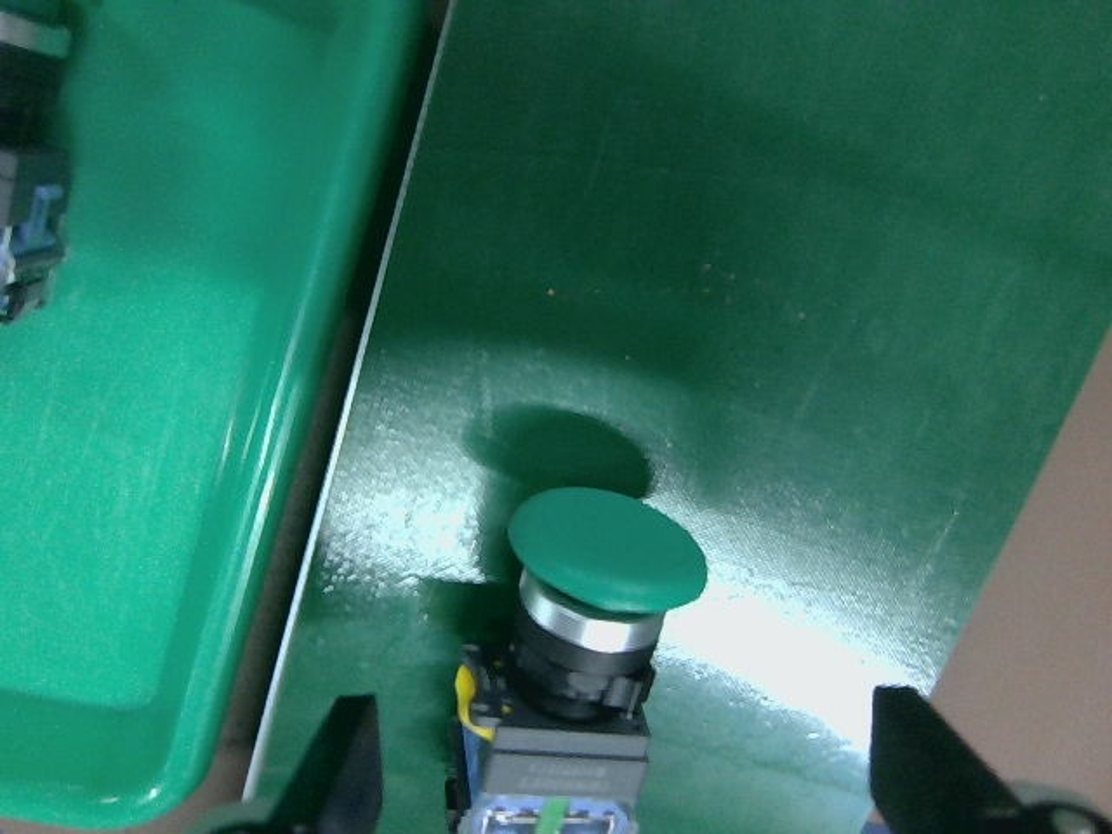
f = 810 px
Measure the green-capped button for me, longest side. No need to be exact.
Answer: 4 cm.
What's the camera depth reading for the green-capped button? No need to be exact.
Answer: 15 cm.
